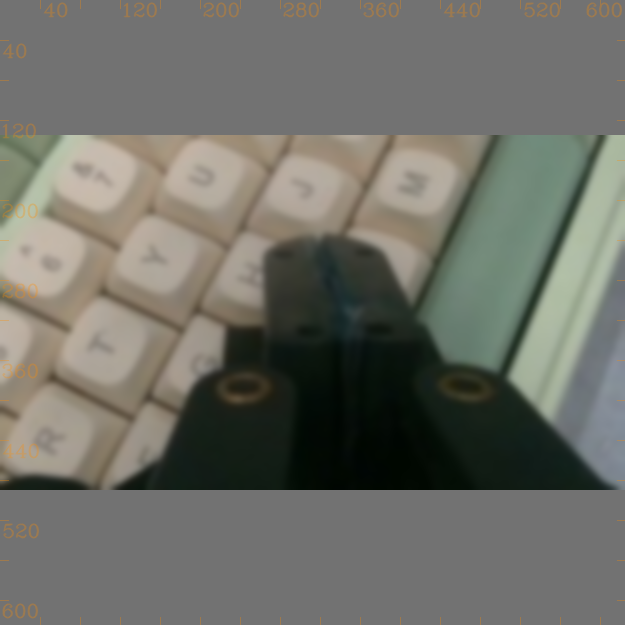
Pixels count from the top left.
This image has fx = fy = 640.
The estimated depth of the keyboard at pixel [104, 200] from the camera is 12.1 cm.
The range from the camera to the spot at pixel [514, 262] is 11.5 cm.
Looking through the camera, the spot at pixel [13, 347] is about 11.2 cm away.
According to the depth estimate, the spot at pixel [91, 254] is 11.9 cm from the camera.
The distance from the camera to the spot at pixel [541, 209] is 11.8 cm.
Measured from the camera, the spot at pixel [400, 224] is 11.8 cm away.
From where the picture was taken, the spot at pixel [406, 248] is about 11.6 cm away.
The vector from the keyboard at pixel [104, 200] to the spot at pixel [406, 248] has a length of 5.8 cm.
